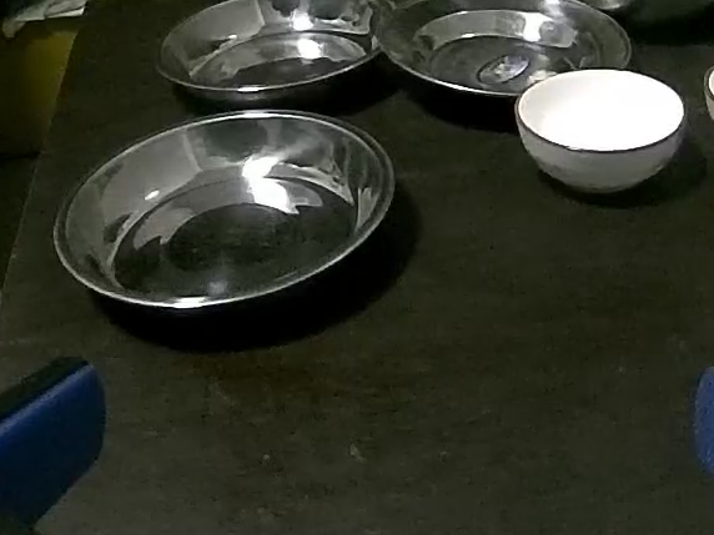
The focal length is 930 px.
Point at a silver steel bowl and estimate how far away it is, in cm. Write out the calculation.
Location: (225, 210)
Edge pixels: (58, 257), (390, 162)
Apparent size = sqrt((390 - 58)**2 + (257 - 162)**2) = 345 px
Real size ~ 16.4 cm
Depth = focal length * real size / apparent size = 930 * 16.4 / 345 = 44.2 cm
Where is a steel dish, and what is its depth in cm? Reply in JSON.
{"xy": [273, 46], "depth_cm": 64.2}
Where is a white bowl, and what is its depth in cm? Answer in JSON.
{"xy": [592, 130], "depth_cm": 48.3}
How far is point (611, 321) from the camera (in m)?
0.390
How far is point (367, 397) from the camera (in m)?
0.363
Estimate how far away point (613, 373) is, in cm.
36.1
